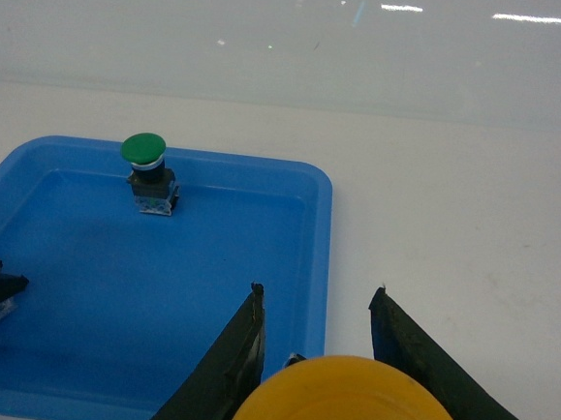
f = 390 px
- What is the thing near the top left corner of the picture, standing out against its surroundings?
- It looks like a push-button switch with a round green cap and a black and clear base.
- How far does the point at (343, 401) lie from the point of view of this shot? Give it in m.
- ~0.060 metres
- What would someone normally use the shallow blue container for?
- A tray like that is normally used to hold, sort or carry small items.
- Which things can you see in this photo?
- A blue tray, a green button, gripper fingers, a rounded orange object, a partly visible dark object and a pale surface.
